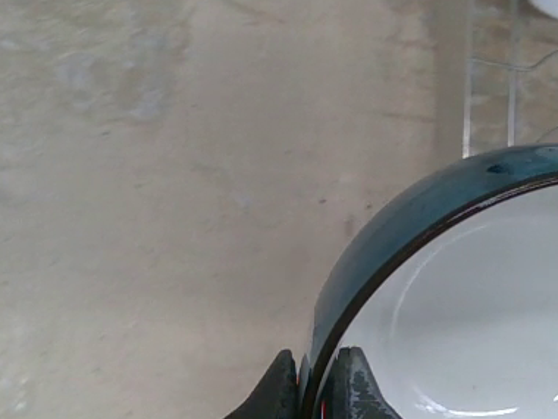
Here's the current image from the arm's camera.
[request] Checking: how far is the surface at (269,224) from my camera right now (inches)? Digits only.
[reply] 11.5
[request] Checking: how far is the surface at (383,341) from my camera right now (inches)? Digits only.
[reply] 6.0
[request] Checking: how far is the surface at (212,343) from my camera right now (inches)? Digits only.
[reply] 10.9
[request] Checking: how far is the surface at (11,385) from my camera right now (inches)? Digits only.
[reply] 10.2
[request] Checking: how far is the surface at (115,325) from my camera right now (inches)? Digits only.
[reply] 10.7
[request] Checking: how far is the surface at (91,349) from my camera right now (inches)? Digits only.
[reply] 10.5
